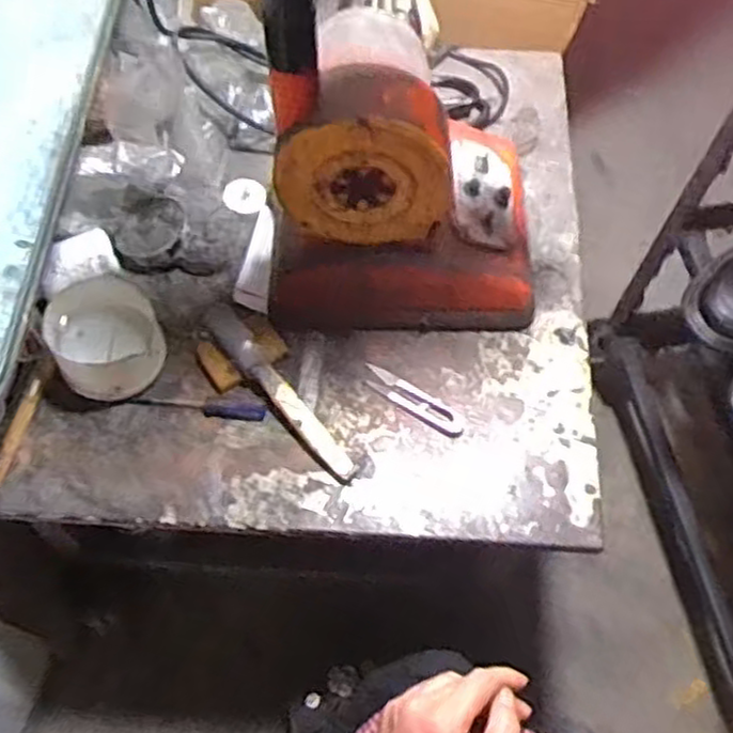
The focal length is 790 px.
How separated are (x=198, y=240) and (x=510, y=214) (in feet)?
0.96

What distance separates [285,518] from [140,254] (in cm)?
28.4

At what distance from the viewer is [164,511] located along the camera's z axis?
0.64 meters

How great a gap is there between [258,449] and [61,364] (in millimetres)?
178

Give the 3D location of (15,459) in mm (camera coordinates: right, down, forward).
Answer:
(-291, 78, 652)

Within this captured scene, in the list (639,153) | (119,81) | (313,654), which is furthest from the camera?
(639,153)

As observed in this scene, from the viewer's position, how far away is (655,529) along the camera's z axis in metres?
1.03

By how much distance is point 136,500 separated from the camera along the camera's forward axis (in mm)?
638

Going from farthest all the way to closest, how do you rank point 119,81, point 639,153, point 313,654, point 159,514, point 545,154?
point 639,153
point 313,654
point 545,154
point 119,81
point 159,514

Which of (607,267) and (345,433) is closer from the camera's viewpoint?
(345,433)

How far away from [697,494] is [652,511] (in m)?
0.06

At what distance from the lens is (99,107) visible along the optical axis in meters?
0.70

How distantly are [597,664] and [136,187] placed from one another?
74.9cm

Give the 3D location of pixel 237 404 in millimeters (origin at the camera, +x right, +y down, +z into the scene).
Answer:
(-112, 33, 683)

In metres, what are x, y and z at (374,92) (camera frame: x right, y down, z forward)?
(0.006, -0.190, 0.544)

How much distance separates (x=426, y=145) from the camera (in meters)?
0.56

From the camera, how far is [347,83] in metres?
0.55

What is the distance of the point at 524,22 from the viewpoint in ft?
3.06

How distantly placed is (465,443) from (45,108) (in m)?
0.42

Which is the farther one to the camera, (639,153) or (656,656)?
(639,153)

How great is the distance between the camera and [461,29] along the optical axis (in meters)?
0.93

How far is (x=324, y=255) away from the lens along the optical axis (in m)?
0.66

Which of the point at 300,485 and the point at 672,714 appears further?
the point at 672,714
